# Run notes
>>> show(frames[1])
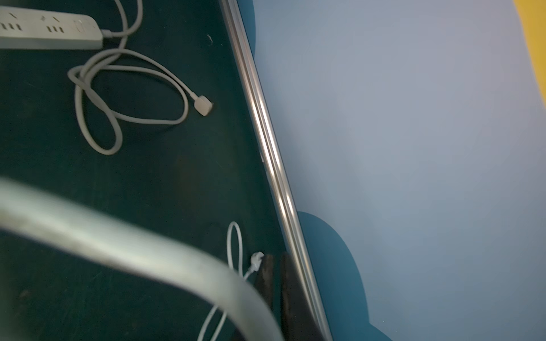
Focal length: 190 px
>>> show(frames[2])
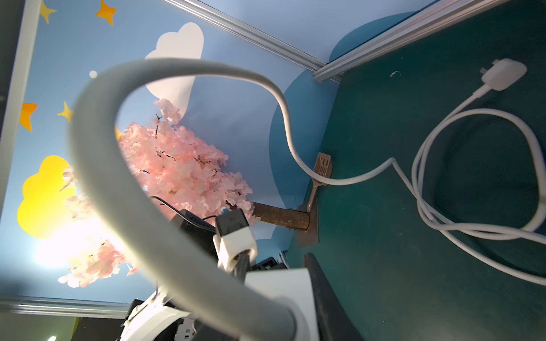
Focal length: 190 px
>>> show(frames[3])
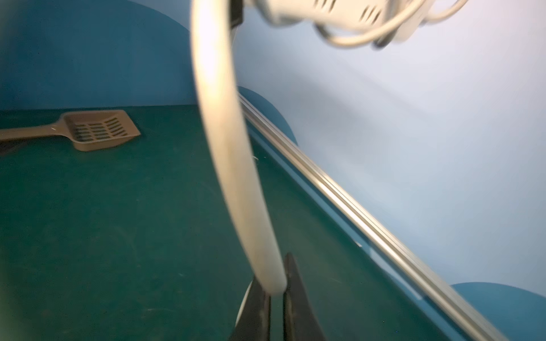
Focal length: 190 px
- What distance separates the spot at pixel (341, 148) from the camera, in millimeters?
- approximately 471 millimeters
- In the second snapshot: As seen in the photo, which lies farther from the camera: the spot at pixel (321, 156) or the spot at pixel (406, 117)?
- the spot at pixel (321, 156)
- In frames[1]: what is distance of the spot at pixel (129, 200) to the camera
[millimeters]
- approximately 326 millimeters
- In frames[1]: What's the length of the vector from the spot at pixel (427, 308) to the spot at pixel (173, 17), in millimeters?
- approximately 773 millimeters
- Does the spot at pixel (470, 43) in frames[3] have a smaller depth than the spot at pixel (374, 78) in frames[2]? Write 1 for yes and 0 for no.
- 1
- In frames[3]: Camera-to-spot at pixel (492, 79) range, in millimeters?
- approximately 308 millimeters
